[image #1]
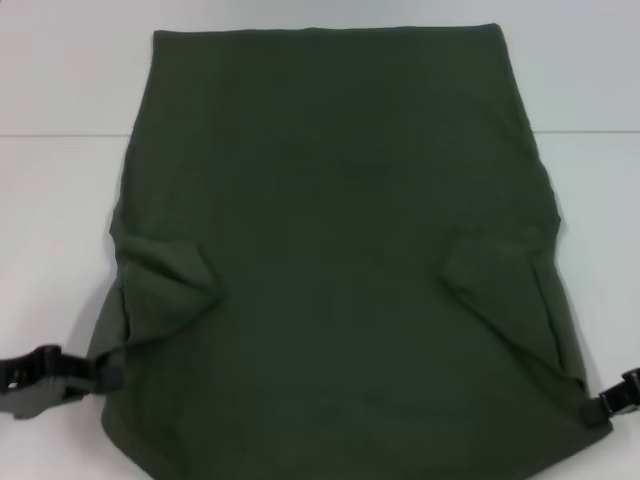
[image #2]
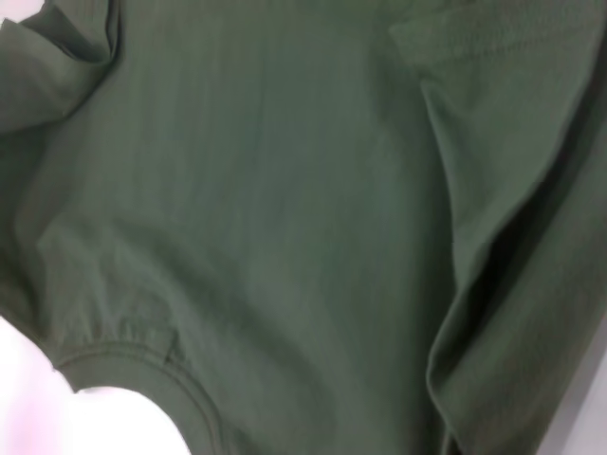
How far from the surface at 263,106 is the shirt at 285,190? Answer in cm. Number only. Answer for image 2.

5.3

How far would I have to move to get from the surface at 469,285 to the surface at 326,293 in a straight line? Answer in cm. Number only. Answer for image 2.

7.0

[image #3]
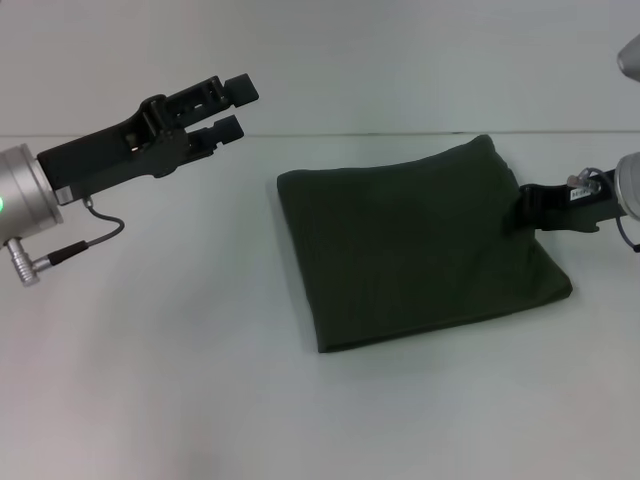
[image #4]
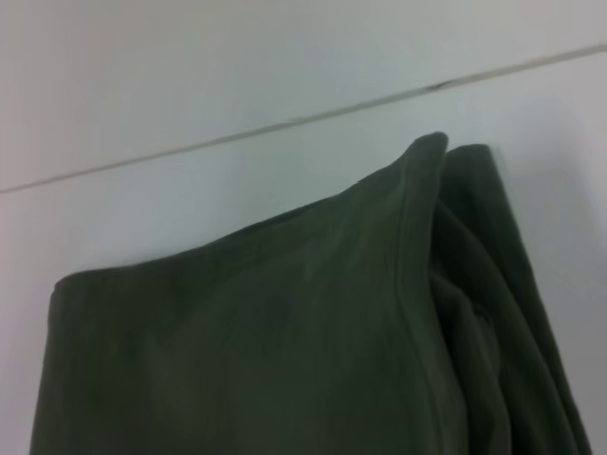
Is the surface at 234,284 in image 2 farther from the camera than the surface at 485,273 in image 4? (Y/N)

Y

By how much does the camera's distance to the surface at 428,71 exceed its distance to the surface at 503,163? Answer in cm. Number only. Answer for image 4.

4.2

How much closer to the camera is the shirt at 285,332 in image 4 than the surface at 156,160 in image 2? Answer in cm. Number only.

8.1

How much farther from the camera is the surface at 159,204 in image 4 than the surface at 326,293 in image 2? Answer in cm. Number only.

9.4

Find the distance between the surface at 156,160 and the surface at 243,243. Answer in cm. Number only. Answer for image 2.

9.8

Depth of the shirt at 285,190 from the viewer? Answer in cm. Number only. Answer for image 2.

29.9

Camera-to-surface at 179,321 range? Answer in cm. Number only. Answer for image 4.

31.9

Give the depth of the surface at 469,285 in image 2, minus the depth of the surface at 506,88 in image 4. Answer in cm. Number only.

-6.1

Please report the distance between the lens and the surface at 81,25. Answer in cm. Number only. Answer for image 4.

49.9

